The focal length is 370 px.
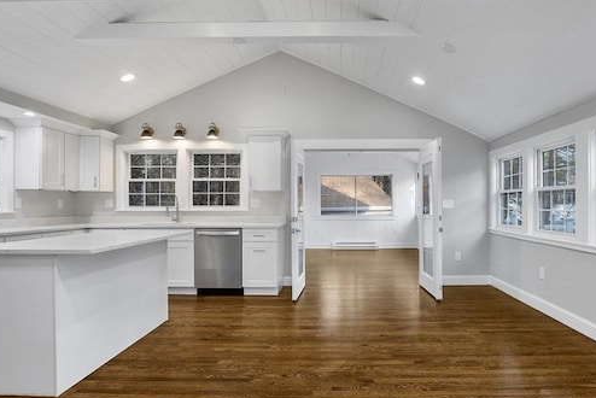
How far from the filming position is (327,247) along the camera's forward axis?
9975mm

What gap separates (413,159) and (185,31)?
754 centimetres

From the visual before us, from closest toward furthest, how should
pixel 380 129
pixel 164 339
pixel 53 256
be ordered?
pixel 53 256
pixel 164 339
pixel 380 129

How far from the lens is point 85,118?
546 cm

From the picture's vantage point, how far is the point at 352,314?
4.03m

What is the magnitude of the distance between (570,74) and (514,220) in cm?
243

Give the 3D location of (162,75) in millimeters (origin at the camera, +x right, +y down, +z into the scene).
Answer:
(-1707, -1578, 4920)

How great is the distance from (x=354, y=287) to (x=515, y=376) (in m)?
2.92

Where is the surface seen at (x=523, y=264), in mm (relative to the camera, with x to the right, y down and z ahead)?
(2763, 807, 4322)

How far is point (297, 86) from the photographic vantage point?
5.48 meters

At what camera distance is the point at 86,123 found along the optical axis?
18.0 ft

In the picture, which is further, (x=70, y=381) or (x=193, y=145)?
(x=193, y=145)

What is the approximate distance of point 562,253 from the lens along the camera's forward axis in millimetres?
3558

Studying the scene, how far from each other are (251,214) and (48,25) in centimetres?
313

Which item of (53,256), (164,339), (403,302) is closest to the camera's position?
(53,256)

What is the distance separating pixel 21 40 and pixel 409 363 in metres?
4.27

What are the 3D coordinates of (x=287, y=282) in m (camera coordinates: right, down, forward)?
(-0.13, 1.25, 5.56)

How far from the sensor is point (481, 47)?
3088 mm

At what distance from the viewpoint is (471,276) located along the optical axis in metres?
5.25

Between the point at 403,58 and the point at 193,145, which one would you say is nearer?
the point at 403,58

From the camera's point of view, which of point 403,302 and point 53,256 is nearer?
point 53,256

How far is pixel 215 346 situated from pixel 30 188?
10.7 ft

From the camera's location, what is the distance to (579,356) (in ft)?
8.98
